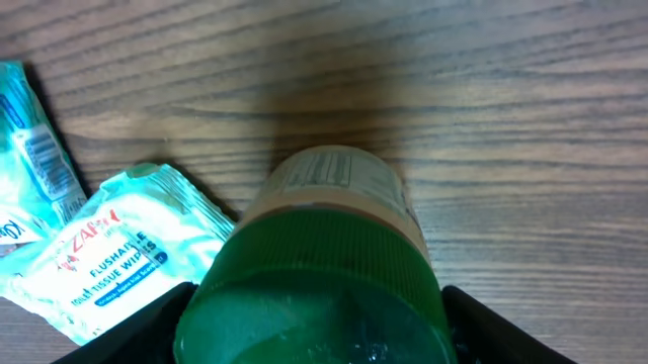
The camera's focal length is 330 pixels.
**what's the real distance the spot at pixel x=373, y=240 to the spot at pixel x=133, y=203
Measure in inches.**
4.2 inches

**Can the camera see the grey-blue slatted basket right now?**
nope

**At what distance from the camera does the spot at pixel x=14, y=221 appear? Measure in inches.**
5.4 inches

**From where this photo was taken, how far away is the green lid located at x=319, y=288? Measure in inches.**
2.5 inches

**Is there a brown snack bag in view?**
nope

